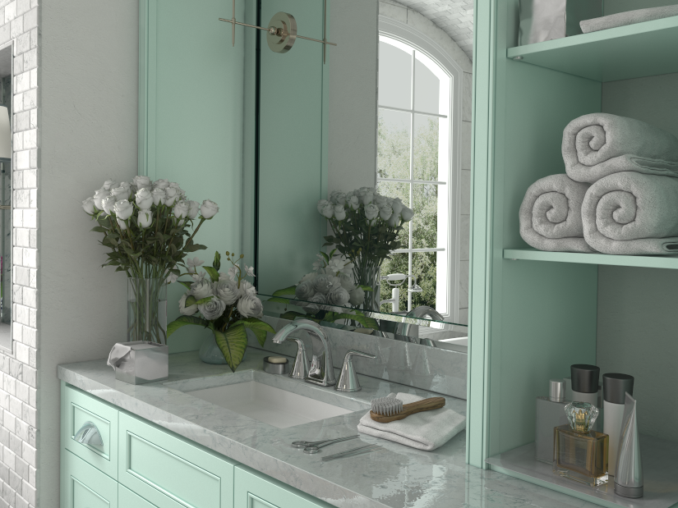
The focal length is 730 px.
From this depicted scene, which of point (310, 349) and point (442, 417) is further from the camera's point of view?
point (310, 349)

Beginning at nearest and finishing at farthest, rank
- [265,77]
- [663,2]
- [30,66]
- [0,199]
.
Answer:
[663,2], [30,66], [265,77], [0,199]

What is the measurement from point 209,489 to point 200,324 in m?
0.87

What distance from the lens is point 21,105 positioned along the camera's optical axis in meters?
2.48

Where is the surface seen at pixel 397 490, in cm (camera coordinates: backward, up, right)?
(-139, -45, 11)

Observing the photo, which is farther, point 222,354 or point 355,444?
point 222,354

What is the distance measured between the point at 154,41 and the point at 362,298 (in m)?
1.18

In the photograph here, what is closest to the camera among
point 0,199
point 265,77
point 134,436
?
point 134,436

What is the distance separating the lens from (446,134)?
6.95ft

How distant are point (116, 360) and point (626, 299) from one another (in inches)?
58.2

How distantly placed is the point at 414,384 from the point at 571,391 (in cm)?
70

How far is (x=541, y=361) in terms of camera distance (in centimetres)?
164

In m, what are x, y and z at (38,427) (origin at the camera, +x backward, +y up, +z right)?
(-2.43, -0.58, -1.00)

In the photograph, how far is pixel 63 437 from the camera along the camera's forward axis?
2.46 meters

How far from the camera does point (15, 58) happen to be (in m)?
2.52

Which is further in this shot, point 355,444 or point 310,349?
point 310,349

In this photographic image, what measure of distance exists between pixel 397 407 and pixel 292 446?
10.9 inches

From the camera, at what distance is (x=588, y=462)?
11.4 metres

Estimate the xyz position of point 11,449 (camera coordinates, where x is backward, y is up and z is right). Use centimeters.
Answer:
(-261, -70, -117)

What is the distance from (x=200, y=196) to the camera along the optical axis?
2741 mm

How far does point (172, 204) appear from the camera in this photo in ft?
7.64

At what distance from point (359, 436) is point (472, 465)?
297 mm

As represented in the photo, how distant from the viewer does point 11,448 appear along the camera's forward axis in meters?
2.61
